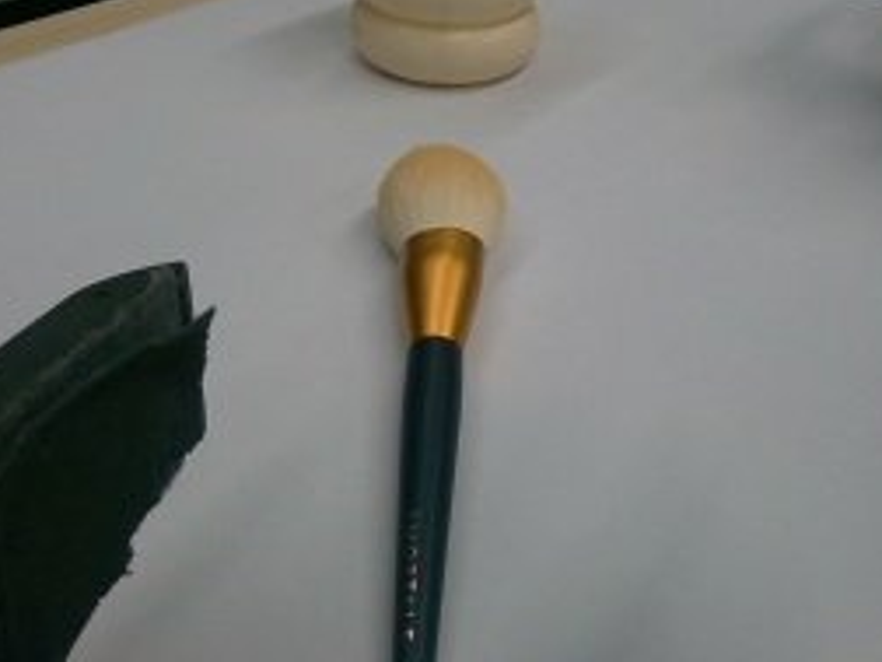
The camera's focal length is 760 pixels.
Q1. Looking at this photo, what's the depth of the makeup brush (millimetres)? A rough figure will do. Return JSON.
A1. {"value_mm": 265}

